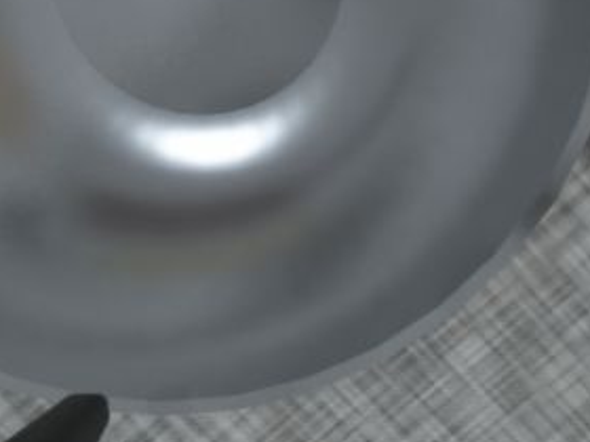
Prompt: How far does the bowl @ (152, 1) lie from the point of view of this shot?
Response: About 20.0 centimeters.

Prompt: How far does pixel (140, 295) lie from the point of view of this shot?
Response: About 19.4 centimeters.

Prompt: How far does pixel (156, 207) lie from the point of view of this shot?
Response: About 20.5 centimeters.

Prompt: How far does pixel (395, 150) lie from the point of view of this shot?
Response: About 19.2 centimeters.

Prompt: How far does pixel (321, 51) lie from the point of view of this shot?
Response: About 19.9 centimeters.

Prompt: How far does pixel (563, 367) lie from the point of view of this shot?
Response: About 21.9 centimeters.

